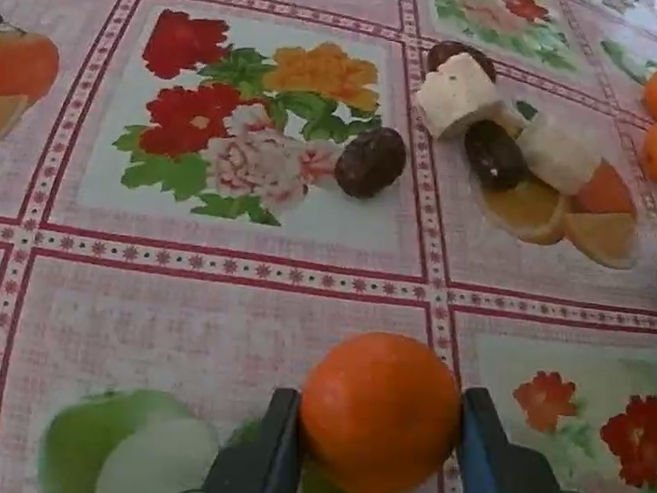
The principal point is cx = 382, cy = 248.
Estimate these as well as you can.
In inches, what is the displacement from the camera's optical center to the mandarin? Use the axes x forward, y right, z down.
(4.0, 0.0, 1.1)
